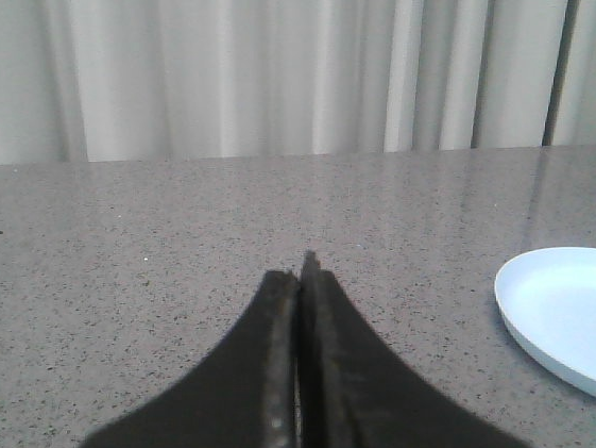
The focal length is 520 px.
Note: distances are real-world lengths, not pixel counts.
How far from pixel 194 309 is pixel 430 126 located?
0.504 m

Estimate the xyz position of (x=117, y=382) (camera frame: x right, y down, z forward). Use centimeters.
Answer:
(-11.6, 10.1, 34.4)

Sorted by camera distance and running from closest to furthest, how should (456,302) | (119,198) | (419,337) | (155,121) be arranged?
(419,337) < (456,302) < (119,198) < (155,121)

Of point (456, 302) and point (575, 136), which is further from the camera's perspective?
point (575, 136)

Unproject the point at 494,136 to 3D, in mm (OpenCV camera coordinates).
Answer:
(303, -134, 797)

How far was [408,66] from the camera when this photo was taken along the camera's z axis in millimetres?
711

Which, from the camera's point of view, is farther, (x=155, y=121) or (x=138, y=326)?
(x=155, y=121)

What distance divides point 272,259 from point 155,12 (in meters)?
0.395

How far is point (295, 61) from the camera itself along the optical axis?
2.317 feet

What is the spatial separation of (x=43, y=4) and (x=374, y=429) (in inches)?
29.40

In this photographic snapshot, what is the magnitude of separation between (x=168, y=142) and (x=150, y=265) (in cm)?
31.6

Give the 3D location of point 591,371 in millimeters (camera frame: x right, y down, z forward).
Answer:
(191, 96, 348)

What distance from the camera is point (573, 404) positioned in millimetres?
326

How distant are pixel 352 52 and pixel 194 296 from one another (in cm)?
43.8

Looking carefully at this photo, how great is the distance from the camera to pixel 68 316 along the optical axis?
1.335 ft

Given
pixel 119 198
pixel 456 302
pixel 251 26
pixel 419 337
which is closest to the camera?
pixel 419 337

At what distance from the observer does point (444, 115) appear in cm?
76.9

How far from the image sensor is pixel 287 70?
2.338ft

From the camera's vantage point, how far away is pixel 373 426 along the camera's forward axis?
65 mm

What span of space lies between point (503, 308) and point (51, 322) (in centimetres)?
33.5

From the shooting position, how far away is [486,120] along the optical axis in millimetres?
789

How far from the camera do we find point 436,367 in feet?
1.166

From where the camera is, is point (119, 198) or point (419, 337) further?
point (119, 198)
